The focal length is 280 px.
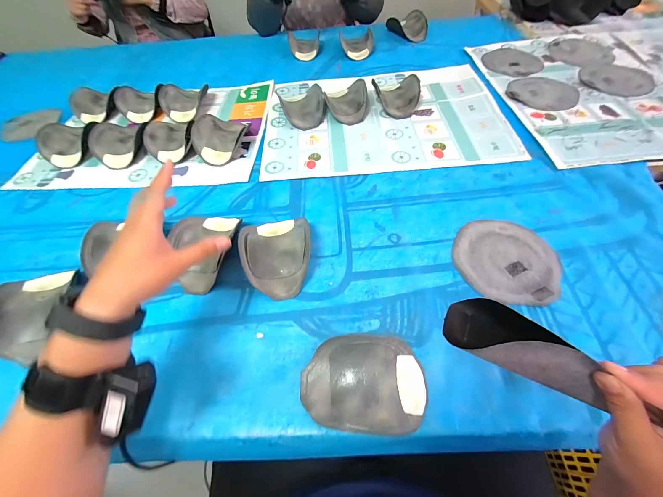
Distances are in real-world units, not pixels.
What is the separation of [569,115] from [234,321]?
81.9 cm

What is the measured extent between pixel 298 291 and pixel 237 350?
4.54 inches

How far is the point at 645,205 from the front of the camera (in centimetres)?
48.3

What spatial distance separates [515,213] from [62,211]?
0.882 m

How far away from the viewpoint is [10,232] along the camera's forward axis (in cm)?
55.5

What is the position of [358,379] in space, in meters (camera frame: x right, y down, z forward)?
(0.033, 0.159, 0.342)

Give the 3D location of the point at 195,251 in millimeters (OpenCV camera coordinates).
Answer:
(-134, 3, 279)

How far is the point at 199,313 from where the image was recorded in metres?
0.420

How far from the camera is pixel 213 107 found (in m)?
0.768

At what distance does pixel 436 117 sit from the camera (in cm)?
66.1

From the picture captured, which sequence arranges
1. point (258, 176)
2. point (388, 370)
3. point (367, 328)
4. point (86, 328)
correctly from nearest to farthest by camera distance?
point (86, 328), point (388, 370), point (367, 328), point (258, 176)

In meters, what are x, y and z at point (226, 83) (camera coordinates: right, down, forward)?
(-0.314, -0.494, 0.846)

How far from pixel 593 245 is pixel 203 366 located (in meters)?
0.603

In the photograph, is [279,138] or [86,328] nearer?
[86,328]

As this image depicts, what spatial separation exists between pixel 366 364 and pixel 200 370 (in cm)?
21.7

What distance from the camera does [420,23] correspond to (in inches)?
37.42

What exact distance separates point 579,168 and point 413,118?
13.55 inches

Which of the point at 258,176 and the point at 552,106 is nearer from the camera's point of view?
the point at 258,176

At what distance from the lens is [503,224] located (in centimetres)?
47.4

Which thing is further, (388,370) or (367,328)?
(367,328)

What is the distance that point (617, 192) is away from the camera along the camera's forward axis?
1.656ft

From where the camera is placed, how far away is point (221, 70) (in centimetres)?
92.2

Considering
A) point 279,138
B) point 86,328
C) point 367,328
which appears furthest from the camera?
point 279,138
